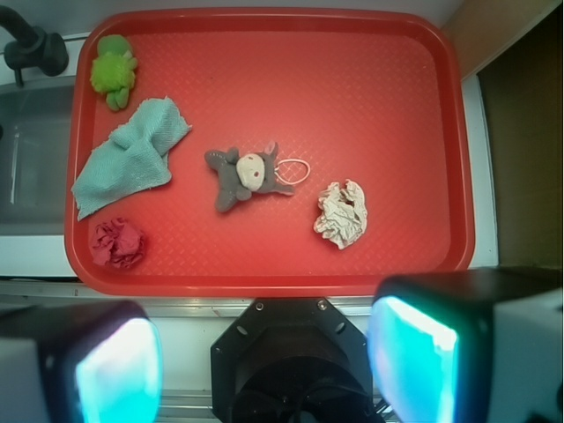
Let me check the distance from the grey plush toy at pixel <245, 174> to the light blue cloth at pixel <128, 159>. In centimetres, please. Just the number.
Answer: 11.1
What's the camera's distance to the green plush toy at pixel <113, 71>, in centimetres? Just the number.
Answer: 28.2
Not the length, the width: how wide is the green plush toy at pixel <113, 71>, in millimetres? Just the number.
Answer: 46
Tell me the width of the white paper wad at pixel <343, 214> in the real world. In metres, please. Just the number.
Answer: 0.044
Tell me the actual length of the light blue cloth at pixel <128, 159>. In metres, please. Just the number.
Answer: 0.144
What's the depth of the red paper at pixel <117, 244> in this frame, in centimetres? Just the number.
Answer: 25.8
